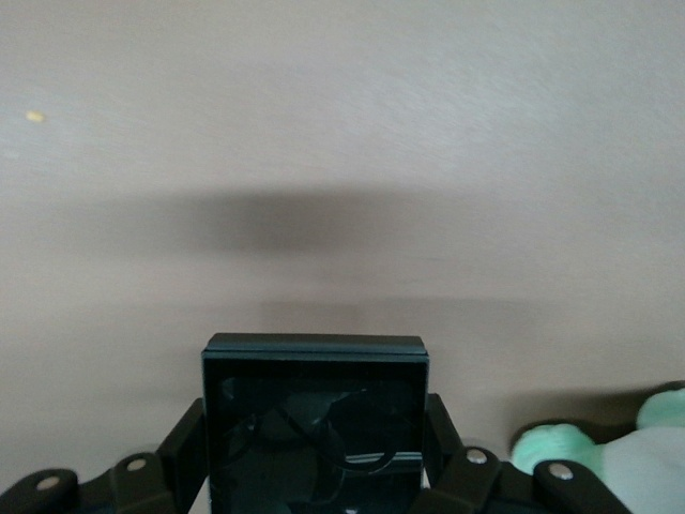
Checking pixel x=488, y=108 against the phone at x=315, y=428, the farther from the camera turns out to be pixel x=488, y=108.
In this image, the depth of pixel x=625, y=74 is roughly 17 cm.
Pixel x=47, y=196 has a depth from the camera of 20 cm.
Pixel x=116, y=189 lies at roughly 20 cm from the camera.
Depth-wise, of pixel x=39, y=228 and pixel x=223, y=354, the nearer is pixel x=223, y=354.
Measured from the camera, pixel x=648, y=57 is 17 cm away.
